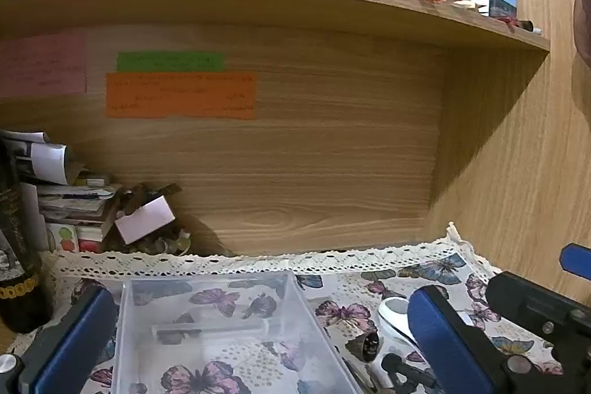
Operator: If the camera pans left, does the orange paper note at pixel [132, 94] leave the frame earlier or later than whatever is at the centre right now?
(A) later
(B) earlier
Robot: A
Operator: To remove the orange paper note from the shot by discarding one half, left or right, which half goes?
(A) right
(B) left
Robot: B
